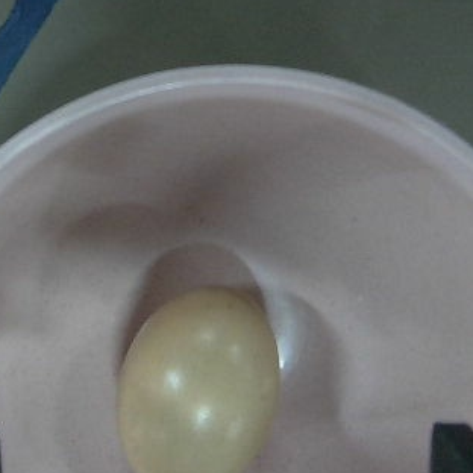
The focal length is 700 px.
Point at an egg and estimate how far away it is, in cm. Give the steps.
Pixel: (200, 369)
Edge pixels: (119, 392), (278, 392)
Size in pixels = 278 − 119 = 159 px
Actual size ≈ 4.2 cm
Distance from the camera = focal length × actual size ÷ size in pixels = 700 × 4.2 ÷ 159 = 18.5 cm
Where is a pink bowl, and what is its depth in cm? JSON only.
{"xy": [413, 285], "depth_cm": 18.1}
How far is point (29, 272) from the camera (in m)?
0.194
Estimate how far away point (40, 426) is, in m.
0.198
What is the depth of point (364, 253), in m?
0.190
